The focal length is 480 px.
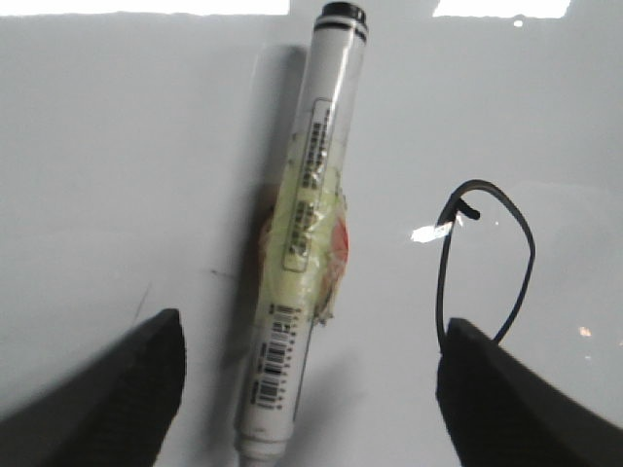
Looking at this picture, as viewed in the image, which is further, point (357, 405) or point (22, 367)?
point (357, 405)

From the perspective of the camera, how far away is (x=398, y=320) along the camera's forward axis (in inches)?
5.93

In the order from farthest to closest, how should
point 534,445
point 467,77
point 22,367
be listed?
point 467,77 > point 22,367 > point 534,445

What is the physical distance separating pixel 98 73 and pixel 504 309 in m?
0.154

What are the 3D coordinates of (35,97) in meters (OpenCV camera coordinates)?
(-0.054, -0.023, 0.095)

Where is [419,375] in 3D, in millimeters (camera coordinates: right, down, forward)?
(35, 52, 157)

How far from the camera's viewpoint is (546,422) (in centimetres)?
7.3

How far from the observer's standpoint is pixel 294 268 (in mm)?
114

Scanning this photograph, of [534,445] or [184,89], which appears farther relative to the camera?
[184,89]

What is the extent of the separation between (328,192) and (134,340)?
54mm

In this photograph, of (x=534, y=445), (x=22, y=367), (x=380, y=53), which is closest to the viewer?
(x=534, y=445)

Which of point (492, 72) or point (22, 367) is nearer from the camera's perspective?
point (22, 367)

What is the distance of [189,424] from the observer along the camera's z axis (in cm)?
11.9

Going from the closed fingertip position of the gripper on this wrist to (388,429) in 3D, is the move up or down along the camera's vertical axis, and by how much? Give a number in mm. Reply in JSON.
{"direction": "down", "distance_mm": 34}

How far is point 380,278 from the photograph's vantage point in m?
0.145

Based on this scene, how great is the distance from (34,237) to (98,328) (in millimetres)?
24

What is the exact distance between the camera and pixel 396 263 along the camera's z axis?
0.487ft

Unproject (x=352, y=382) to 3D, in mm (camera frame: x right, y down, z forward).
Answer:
(12, 50, 142)

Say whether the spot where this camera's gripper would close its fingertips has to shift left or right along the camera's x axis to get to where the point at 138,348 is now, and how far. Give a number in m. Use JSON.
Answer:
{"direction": "left", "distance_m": 0.033}

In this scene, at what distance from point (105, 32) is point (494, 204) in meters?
0.134

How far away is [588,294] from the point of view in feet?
0.685

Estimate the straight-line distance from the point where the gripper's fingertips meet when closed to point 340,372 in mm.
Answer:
28

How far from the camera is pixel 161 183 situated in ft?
0.359

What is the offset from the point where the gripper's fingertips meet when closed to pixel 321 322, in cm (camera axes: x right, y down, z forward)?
(0.3, -0.3, 1.8)

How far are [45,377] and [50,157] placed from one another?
4.6 cm

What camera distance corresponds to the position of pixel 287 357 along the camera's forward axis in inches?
4.45

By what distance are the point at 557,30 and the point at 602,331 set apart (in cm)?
13.2
